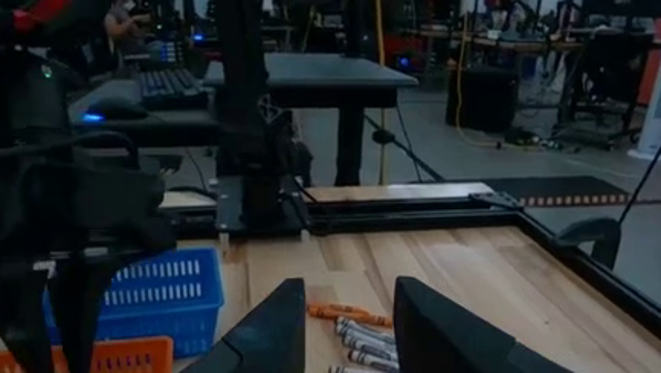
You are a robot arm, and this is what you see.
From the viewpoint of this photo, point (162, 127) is thirty-nine inches away.
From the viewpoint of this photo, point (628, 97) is one hundred sixty-one inches away.
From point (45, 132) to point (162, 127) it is twenty-nine inches.
